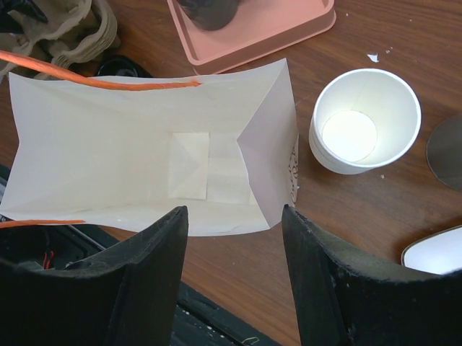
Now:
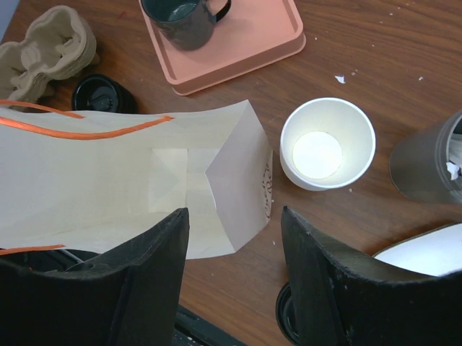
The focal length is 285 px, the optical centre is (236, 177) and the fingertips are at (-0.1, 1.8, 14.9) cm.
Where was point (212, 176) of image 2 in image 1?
[243, 147]
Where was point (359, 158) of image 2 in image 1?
[399, 137]
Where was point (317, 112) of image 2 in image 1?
[352, 87]
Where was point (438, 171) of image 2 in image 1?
out of view
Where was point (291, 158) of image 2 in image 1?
[322, 139]
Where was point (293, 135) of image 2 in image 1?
[326, 112]
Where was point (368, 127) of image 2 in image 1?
[413, 100]
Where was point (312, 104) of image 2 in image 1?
[349, 76]
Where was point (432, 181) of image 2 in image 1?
out of view
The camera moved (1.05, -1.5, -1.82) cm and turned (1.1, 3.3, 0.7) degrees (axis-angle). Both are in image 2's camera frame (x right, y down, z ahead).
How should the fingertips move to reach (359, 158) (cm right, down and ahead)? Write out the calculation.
Match in image 1: (399, 137)
Lens distortion: small, but the parallax is too slight for a reliable depth
Depth by eye ≈ 27.1 cm
Right of the camera = (x - centre x) × depth / focal length = (359 - 236) × 27.1 / 285 = 11.7 cm
Down from the camera = (y - centre y) × depth / focal length = (158 - 177) × 27.1 / 285 = -1.8 cm
Offset = (right, down, depth) - fingertips = (11.7, -1.8, 27.1) - (-0.1, 1.8, 14.9) = (11.8, -3.6, 12.2) cm
Is that point where the fingertips would close? no
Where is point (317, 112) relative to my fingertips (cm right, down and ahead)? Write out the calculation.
Match in image 1: (352, 87)
Lens distortion: small, but the parallax is too slight for a reliable depth
Depth by eye ≈ 28.0 cm
Right of the camera = (x - centre x) × depth / focal length = (317 - 236) × 28.0 / 285 = 8.0 cm
Down from the camera = (y - centre y) × depth / focal length = (112 - 177) × 28.0 / 285 = -6.4 cm
Offset = (right, down, depth) - fingertips = (8.0, -6.4, 28.0) - (-0.1, 1.8, 14.9) = (8.1, -8.2, 13.1) cm
Is that point where the fingertips would close? no
